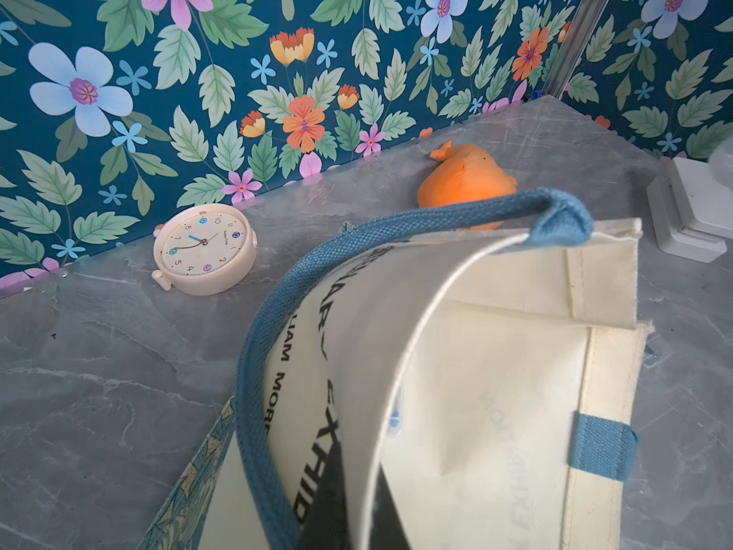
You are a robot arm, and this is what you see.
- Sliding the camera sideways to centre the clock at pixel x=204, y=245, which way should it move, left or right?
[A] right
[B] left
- B
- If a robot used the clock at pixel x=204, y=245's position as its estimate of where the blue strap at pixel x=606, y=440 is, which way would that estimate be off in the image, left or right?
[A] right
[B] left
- B
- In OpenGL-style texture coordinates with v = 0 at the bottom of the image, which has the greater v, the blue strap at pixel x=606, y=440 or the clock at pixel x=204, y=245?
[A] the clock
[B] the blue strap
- A
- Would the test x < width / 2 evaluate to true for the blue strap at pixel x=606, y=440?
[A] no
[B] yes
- A
